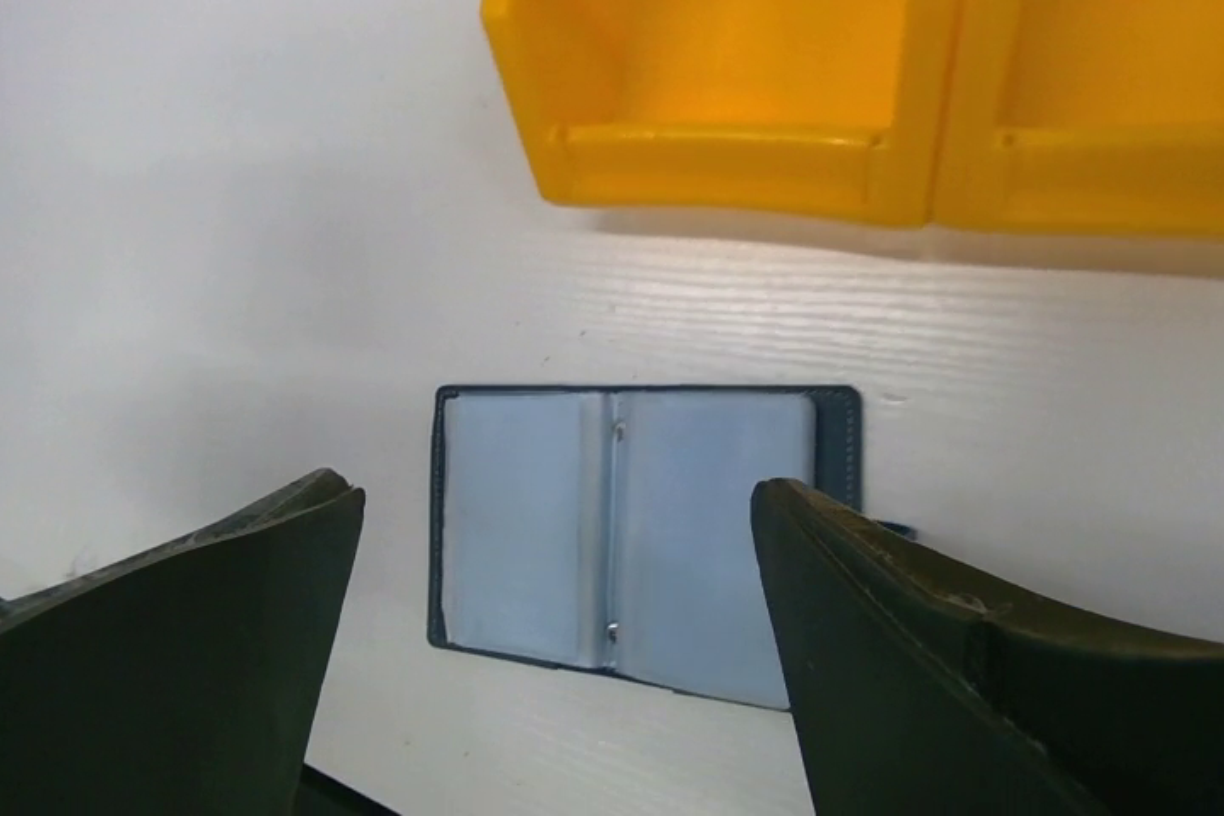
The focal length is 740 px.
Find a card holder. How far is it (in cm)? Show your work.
Location: (594, 480)
Edges: (640, 680), (648, 388)
Apparent size = √((648 - 640)² + (680 - 388)²) = 292 px
Real size ≈ 10.1 cm
Depth = focal length · real size / apparent size = 740 · 10.1 / 292 = 25.6 cm
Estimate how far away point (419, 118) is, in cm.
30.6
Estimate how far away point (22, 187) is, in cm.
43.4
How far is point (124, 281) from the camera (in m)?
0.388
